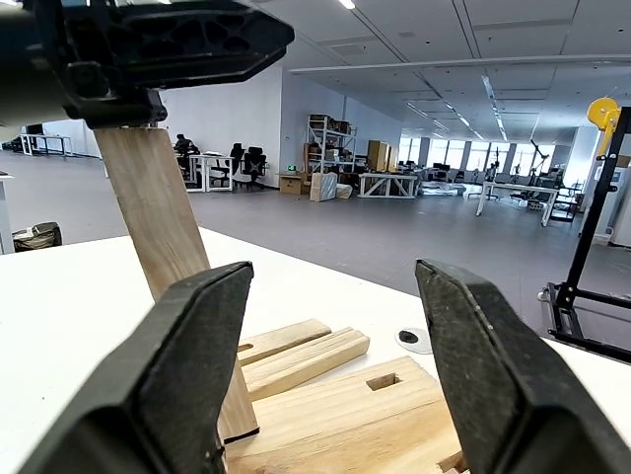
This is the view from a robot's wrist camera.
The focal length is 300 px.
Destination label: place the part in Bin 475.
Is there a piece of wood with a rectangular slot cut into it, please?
Yes, there is
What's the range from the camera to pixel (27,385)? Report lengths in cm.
27.7 centimetres
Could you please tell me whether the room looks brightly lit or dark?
Brightly lit
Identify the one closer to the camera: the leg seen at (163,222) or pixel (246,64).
pixel (246,64)
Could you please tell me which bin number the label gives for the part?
Bin 475
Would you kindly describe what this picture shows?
Dark gripper fingers reach over a white tabletop with several pieces of light wood, one of them upright beneath another black gripper, in a large open office or workshop with desks, chairs and shelves behind.
